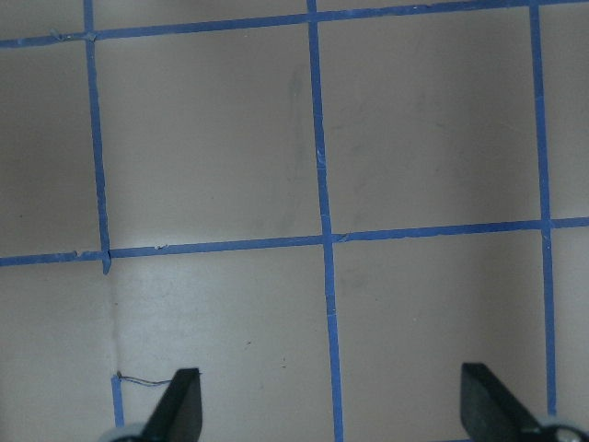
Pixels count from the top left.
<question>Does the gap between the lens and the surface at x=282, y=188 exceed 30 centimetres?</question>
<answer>yes</answer>
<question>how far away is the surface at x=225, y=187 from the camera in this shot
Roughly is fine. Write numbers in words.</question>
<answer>forty-seven centimetres</answer>
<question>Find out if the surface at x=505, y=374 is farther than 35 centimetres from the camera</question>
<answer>yes</answer>
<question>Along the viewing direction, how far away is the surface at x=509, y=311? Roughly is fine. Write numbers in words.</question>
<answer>forty-seven centimetres</answer>
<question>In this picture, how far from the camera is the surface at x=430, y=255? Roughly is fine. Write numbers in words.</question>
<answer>forty-seven centimetres</answer>
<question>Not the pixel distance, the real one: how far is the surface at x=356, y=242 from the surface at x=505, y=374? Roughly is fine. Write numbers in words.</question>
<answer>twenty-two centimetres</answer>
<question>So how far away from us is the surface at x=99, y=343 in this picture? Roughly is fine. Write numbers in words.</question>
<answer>forty-eight centimetres</answer>
